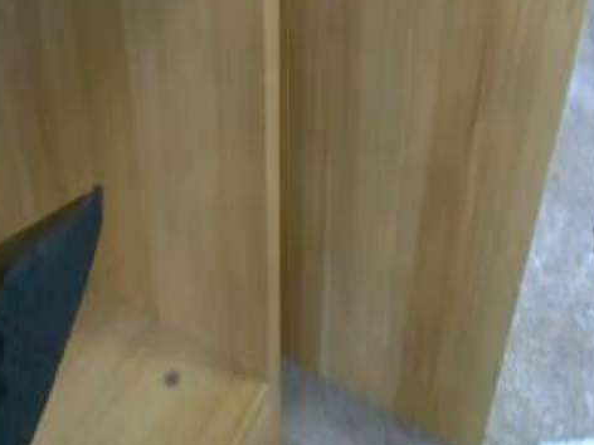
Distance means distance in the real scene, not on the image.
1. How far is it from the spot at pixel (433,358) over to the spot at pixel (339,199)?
5in
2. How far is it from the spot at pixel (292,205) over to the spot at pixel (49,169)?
8in
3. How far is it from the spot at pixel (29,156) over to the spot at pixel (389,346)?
13in
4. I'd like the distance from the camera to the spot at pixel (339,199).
20in
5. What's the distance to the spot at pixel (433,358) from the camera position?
21in
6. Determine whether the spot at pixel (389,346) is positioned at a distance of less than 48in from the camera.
Yes
